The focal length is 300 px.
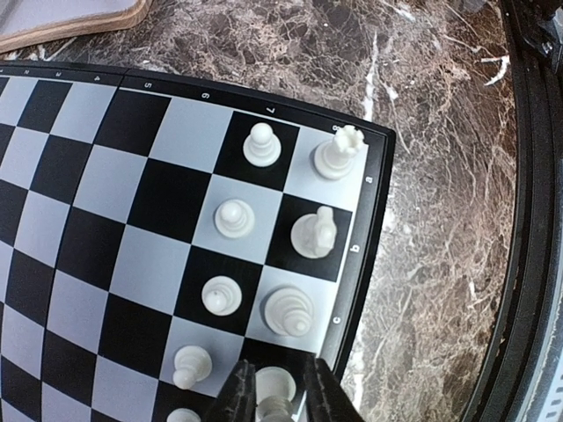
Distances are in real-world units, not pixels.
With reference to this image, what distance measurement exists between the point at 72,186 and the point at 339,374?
15.1 cm

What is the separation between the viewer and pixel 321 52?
0.159 m

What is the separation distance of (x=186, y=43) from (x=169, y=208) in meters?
0.104

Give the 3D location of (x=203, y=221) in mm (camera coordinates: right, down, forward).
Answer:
(-29, 4, 124)

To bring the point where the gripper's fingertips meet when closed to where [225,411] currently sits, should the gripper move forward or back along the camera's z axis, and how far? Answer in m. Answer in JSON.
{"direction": "back", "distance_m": 0.029}

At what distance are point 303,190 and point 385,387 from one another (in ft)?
0.364

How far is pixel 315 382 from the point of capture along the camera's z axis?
7.7cm

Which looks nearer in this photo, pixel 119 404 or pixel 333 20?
pixel 119 404

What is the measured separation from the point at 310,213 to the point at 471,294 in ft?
0.356

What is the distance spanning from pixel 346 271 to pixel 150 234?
85 millimetres

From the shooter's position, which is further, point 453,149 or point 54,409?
point 453,149

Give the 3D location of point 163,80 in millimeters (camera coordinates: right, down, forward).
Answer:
(-55, -66, 134)

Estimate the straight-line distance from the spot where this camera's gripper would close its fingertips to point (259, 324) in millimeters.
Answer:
29

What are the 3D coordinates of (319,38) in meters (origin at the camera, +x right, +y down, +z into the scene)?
(0.028, -0.105, 0.160)

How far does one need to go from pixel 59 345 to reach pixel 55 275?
34 millimetres

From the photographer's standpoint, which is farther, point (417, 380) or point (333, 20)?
point (333, 20)

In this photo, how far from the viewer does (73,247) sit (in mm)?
119

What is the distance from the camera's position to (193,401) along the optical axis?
11.2cm

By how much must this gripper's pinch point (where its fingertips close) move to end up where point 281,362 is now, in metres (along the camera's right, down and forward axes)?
(0.001, 0.009, 0.024)

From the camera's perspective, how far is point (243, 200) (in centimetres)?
12.7

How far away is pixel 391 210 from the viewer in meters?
0.146

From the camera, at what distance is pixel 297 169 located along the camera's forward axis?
0.130 metres

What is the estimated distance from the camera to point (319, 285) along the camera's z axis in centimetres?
12.3

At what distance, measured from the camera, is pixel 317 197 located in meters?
0.128

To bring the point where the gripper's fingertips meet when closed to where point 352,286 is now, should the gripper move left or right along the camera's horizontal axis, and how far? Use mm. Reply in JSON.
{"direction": "right", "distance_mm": 31}
